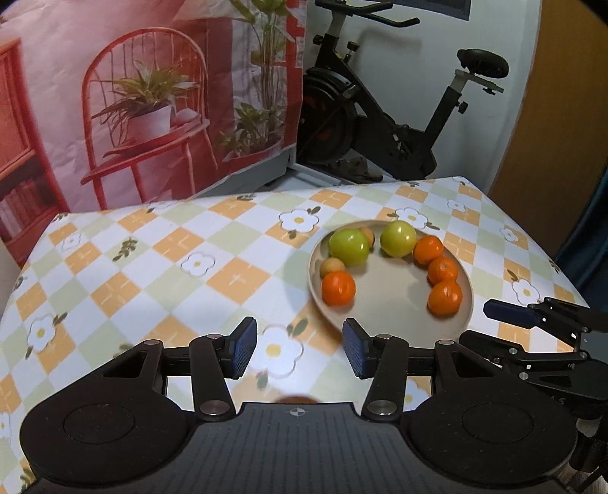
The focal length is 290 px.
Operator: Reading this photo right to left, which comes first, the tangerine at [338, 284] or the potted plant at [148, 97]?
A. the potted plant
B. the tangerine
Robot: B
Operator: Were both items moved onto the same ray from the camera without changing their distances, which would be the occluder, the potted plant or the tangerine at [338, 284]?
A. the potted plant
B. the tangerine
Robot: B
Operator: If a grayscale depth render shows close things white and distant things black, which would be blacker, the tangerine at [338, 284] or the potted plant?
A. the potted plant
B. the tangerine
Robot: A
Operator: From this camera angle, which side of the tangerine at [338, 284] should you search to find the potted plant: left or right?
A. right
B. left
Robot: B
